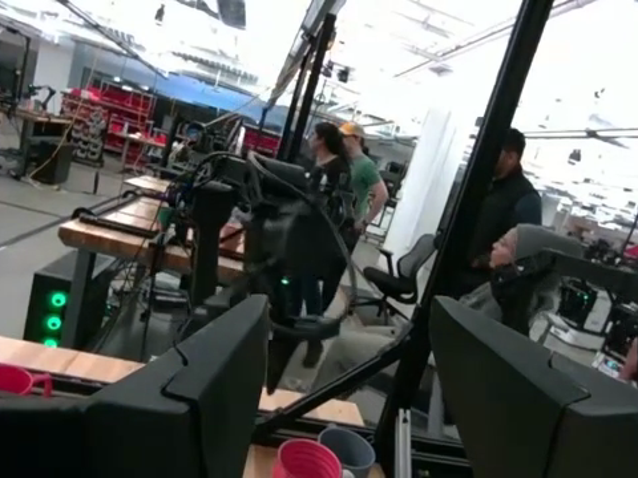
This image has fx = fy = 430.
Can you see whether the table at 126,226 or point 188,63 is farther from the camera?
point 188,63

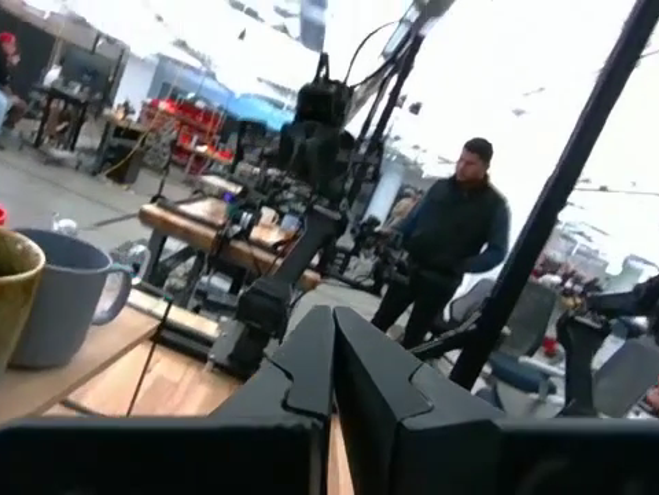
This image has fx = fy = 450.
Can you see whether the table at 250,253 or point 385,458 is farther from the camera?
the table at 250,253

